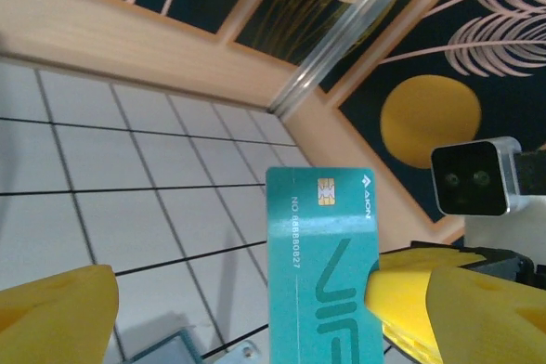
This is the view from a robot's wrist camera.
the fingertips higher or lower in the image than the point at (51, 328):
higher
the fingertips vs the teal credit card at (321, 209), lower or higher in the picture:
lower
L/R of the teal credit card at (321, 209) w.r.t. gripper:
right
